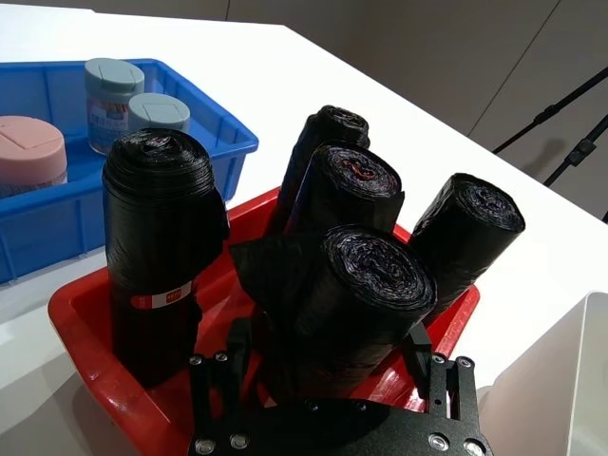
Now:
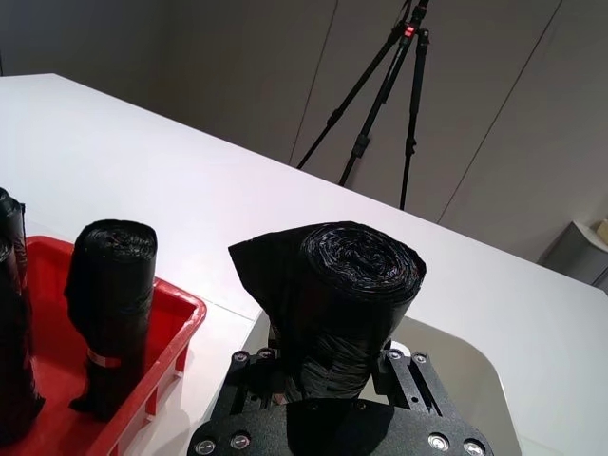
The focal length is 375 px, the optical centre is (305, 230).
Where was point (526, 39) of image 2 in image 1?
out of view
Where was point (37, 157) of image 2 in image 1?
[270, 92]
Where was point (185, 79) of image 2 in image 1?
[368, 45]
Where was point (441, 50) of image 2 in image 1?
out of view
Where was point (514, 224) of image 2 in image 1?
out of view
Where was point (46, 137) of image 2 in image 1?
[276, 75]
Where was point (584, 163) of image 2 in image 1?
out of view
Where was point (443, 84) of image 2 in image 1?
out of view
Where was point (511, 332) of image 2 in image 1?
out of view
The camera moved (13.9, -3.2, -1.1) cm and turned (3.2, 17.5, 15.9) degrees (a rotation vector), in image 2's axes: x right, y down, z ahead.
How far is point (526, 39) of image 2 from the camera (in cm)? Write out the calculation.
Match in image 1: out of view, so can't triangulate
Depth ≈ 218.6 cm
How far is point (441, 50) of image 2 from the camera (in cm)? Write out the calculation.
Match in image 1: out of view, so can't triangulate
Depth ≈ 234.0 cm
